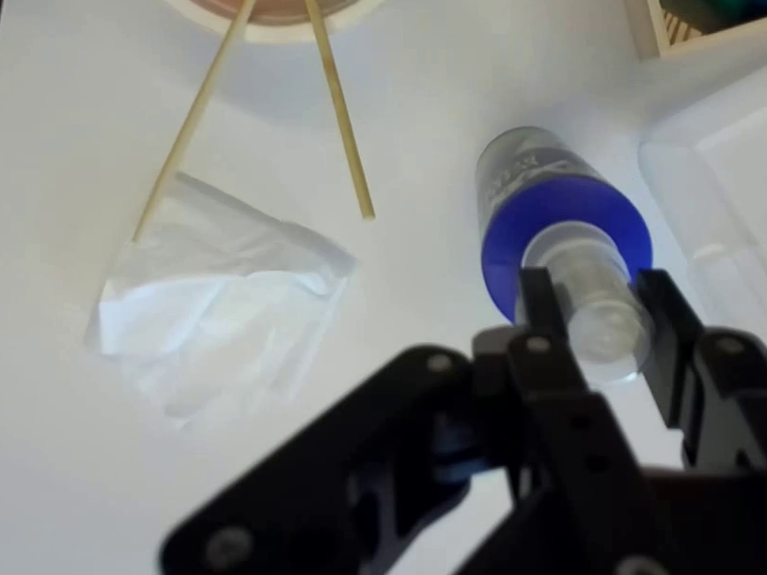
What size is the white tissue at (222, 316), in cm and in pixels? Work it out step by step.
Actual size ≈ 11.2 cm
Edges: (113, 267), (311, 357)
Size in pixels = √((311 − 113)² + (357 − 267)²) = 217 px
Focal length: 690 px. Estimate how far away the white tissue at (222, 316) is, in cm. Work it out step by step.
Depth = focal length × actual size / size in pixels = 690 × 11.2 / 217 = 35.6 cm
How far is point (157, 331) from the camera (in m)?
0.37
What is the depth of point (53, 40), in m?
0.36
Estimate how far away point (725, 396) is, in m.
0.11
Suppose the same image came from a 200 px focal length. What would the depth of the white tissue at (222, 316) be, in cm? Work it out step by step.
Depth = focal length × actual size / size in pixels = 200 × 11.2 / 217 = 10.3 cm
